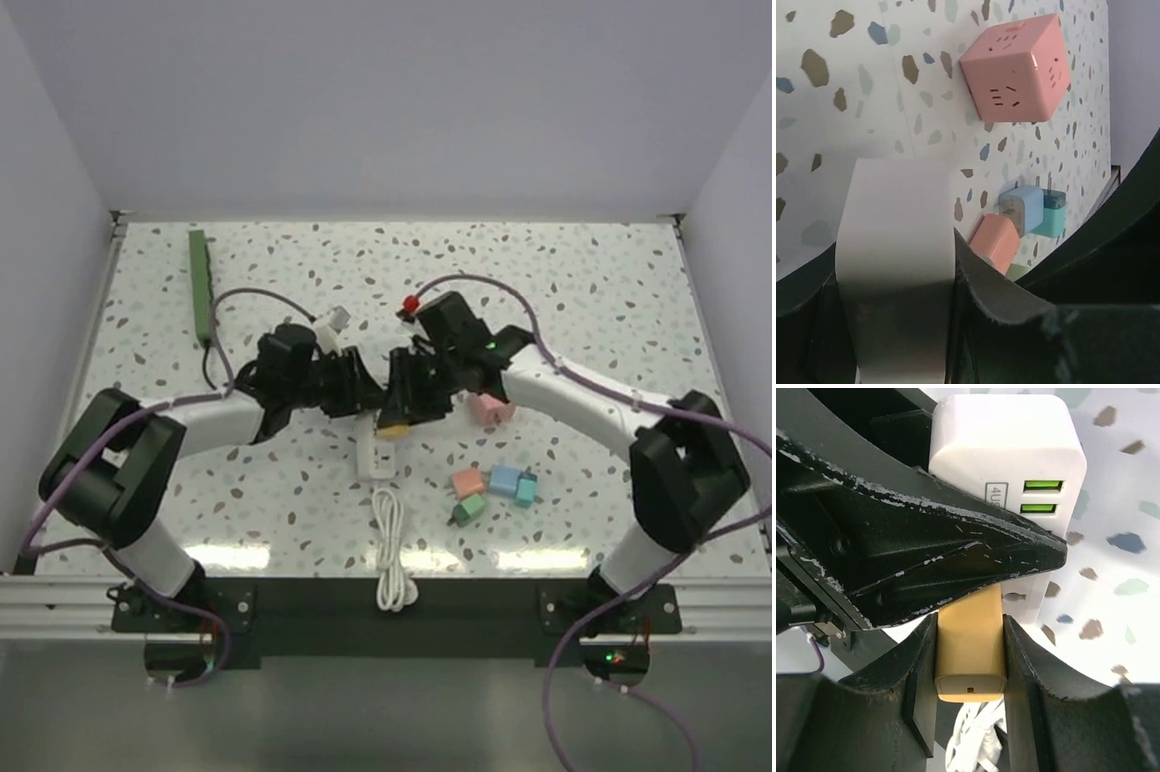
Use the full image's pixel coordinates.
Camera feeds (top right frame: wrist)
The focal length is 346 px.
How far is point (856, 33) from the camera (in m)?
0.192
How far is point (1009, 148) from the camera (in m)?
0.342
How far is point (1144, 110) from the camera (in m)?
0.617
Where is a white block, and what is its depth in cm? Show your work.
Location: (895, 243)
Opposite edges: (835, 271), (954, 271)
Apparent size = 954 − 835 = 119 px
Actual size ≈ 3.0 cm
Depth = focal length × actual size ÷ apparent size = 346 × 3.0 ÷ 119 = 8.7 cm
